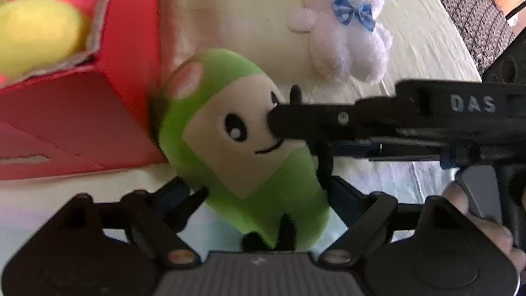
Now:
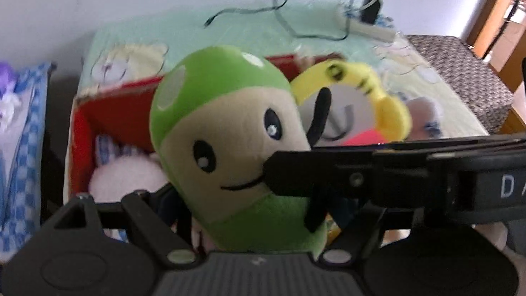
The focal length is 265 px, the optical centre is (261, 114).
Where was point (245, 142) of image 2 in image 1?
moved
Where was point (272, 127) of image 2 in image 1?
moved
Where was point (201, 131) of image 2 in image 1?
moved
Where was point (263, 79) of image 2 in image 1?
moved
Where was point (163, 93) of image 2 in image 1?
moved
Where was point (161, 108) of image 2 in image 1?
moved
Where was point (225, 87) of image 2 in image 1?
moved
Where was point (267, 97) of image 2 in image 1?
moved
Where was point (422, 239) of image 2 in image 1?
on the gripper
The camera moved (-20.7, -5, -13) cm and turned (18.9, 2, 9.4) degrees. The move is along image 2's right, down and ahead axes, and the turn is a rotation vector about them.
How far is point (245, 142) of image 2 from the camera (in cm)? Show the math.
In image 1: it moved, so can't triangulate
Depth ≈ 9.6 cm
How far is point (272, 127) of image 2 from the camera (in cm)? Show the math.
In image 1: it moved, so can't triangulate
Depth ≈ 10.2 cm
